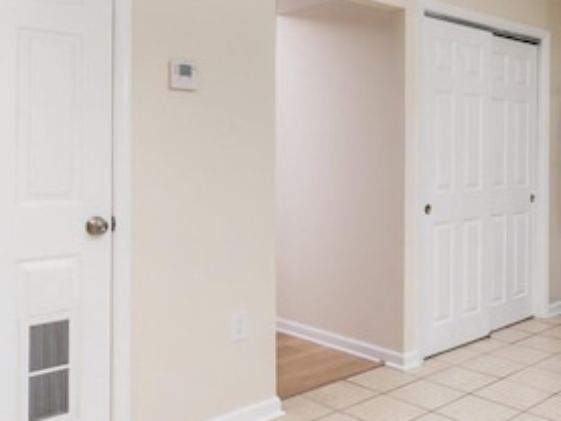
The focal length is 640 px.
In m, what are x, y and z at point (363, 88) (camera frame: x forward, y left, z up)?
(3.76, -0.50, 0.74)

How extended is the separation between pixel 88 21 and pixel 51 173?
56 cm

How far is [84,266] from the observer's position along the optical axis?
8.02ft

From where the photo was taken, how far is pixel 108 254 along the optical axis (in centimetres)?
249

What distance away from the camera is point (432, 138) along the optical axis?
3710mm

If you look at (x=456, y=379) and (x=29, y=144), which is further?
(x=456, y=379)

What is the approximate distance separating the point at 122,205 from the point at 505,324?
2975 mm

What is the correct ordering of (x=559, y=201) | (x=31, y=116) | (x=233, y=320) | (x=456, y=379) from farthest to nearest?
(x=559, y=201) > (x=456, y=379) > (x=233, y=320) > (x=31, y=116)

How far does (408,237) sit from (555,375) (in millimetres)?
1103

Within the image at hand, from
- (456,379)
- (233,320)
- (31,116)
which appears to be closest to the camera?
(31,116)

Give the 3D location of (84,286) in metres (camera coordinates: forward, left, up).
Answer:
(2.45, 0.70, -0.27)

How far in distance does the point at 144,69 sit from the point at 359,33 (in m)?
1.67

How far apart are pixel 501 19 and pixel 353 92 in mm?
1178

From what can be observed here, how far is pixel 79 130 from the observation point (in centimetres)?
239

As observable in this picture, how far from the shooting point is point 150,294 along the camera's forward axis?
8.57 feet

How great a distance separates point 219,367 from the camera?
112 inches

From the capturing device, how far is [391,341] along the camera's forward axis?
12.2 feet

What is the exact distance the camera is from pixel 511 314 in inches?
175

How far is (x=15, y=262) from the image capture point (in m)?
2.31

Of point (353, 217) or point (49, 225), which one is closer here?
point (49, 225)

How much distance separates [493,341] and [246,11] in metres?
2.68

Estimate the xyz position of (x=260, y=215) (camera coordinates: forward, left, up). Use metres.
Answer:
(2.95, 0.08, -0.02)
